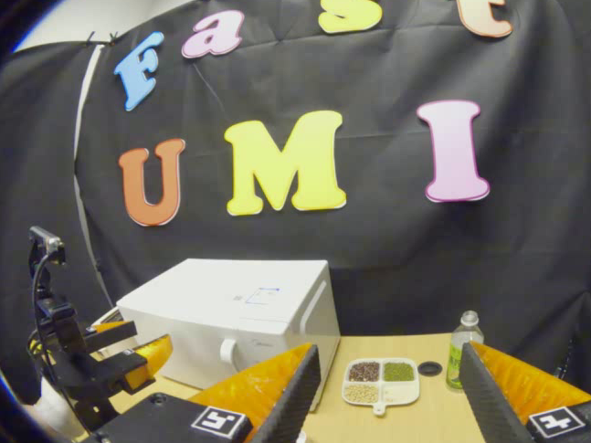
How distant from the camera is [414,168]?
0.703 m

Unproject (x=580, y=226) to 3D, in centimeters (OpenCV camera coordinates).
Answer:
(74.9, 0.3, 51.2)

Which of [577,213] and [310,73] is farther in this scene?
[310,73]

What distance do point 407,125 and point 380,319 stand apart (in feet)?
2.088

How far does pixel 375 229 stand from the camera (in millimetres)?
765

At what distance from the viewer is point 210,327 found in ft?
1.475

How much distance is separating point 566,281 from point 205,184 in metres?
1.148

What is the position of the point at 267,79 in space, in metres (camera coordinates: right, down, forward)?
(-0.116, -0.483, 0.799)

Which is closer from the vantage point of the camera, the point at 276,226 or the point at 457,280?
the point at 457,280

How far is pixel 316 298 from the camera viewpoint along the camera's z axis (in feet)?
1.879

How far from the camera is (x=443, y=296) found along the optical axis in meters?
0.724

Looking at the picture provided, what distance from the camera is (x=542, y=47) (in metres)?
0.463

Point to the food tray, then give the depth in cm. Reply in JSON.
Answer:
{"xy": [380, 383], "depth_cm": 51.8}

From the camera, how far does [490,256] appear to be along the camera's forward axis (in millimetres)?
651

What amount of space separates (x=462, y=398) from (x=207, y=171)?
953mm

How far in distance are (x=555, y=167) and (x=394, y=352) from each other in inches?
27.63

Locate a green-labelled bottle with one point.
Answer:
(458, 365)

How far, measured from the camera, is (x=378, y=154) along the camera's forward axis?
742mm
